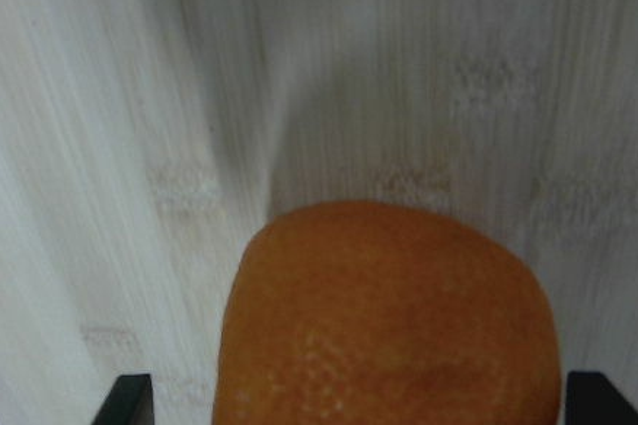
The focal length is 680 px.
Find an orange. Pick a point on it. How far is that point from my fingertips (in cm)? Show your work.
Where the fingertips would meet: pixel (353, 390), depth ≈ 16.0 cm
Orange: pixel (389, 352), depth ≈ 11.9 cm
Ahead = object depth - fingertip depth = 11.9 - 16.0 = -4.1 cm
Right of the fingertips ≈ 0.3 cm
Down from the fingertips ≈ -2.1 cm
Distance = √(ahead² + right² + down²) = √((-4.1)² + 0.3² + (-2.1)²) = 4.6 cm
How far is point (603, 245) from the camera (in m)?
0.166
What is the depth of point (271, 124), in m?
0.158
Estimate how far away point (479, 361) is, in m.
0.122
